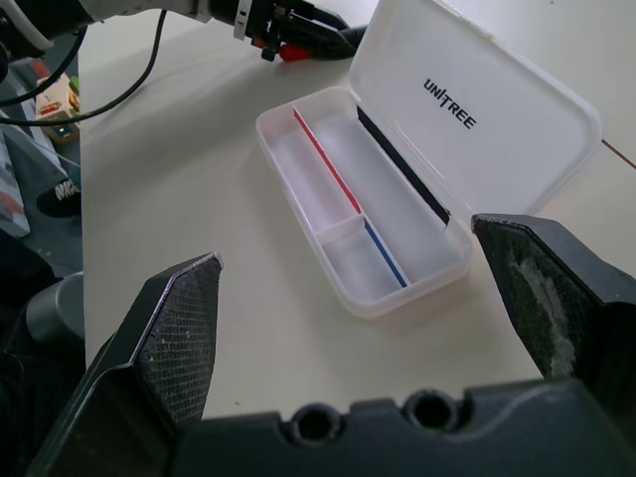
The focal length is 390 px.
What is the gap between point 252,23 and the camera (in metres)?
0.34

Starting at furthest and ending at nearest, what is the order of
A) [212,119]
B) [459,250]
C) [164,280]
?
[212,119], [459,250], [164,280]

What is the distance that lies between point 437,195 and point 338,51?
0.20 metres

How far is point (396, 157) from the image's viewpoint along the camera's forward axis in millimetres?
292

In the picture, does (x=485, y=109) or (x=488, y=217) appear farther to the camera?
(x=485, y=109)

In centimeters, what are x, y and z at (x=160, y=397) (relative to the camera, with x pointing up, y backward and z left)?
(-2.7, -6.5, 2.5)

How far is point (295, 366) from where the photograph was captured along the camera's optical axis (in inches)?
8.62

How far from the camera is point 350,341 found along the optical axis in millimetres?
223

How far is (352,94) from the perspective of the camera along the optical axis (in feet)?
1.12

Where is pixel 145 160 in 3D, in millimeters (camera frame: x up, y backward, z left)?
(68, -340, 146)

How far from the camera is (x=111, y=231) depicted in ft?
1.01

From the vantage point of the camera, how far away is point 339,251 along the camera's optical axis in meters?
0.25

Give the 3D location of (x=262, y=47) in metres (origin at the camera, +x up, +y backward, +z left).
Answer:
(0.180, -0.367, 0.047)

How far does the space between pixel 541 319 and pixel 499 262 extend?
0.062 ft

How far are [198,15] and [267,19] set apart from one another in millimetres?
63

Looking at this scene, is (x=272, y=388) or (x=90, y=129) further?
(x=90, y=129)

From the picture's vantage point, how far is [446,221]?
25.5 cm

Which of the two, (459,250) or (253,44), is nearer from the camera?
(459,250)

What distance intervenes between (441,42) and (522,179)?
110mm

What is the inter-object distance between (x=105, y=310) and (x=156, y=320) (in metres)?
0.24

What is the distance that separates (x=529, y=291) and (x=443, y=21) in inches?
9.23

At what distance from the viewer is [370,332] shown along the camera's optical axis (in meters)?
0.23

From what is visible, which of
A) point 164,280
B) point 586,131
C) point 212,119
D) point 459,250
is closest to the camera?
point 164,280
